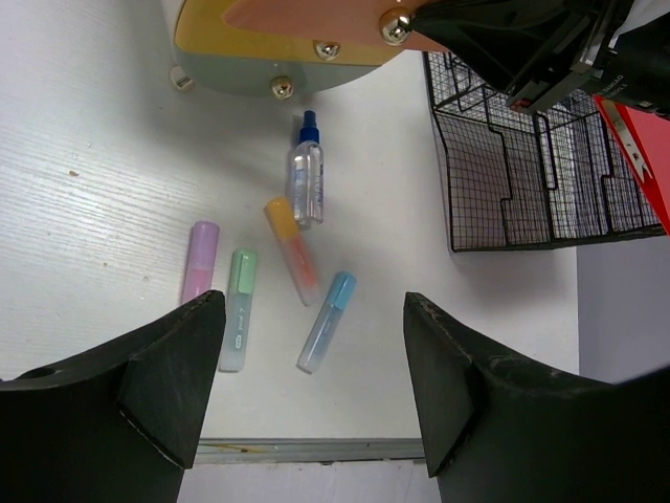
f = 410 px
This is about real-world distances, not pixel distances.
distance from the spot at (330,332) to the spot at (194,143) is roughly 243 mm
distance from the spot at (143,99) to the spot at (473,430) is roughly 405 mm
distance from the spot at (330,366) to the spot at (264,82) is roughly 302 mm
